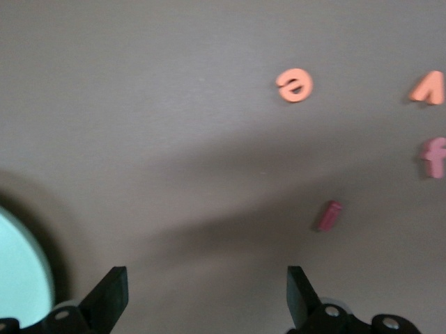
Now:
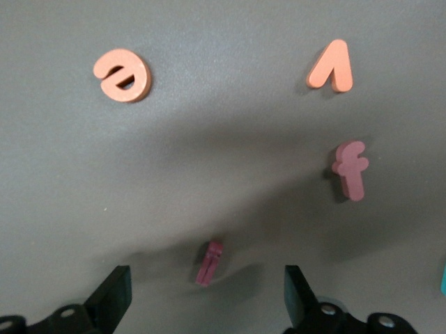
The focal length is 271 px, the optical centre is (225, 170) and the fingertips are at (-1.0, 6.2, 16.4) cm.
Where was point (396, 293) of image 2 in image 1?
out of view
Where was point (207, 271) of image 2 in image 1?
[329, 220]
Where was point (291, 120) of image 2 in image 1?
[396, 120]
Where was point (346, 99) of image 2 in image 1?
[436, 110]
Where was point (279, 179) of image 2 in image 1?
[381, 160]
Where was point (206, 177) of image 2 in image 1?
[334, 155]
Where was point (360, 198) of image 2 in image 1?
[440, 176]
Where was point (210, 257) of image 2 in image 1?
[332, 211]
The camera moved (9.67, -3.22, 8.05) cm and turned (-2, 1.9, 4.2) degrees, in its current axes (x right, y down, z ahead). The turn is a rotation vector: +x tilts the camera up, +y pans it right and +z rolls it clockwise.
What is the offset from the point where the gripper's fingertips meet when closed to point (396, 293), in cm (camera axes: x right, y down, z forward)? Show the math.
Same point in image 1: out of view, so can't triangulate
Depth by eye ≈ 17.0 cm
Right of the camera ≈ 10.9 cm
Down from the camera ≈ 7.8 cm
Offset = (right, down, depth) - fingertips = (10.9, 7.8, 17.0) - (-1.0, 6.2, 16.4) = (11.9, 1.6, 0.6) cm
Would the fingertips close on that exact spot? no
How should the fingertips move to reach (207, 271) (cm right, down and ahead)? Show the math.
Same point in image 1: (329, 220)
Lens distortion: small
Without the rotation = (329, 220) rotated by (2, -1.9, -4.2) degrees = (321, 202)
Disparity in x = 321 - 207 = 114 px
Pixels from centre = 321 - 225 = 96 px
Depth = (focal length * move right - pixels from centre * move ahead) / disparity = (271 * 9.67 - 96 * 8.05) / 114 = (2620.57 - 772.8) / 114 = 1847.77 / 114 = 16.2 cm
Right of the camera = (x - centre x) * depth / focal length = (207 - 225) * 16.2 / 271 = -1.1 cm
Down from the camera = (y - centre y) * depth / focal length = (271 - 170) * 16.2 / 271 = 6.0 cm
Offset = (right, down, depth) - fingertips = (-1.1, 6.0, 16.2) - (-1.0, 6.2, 16.4) = (-0.1, -0.2, -0.2) cm
Would the fingertips close on that exact spot? yes
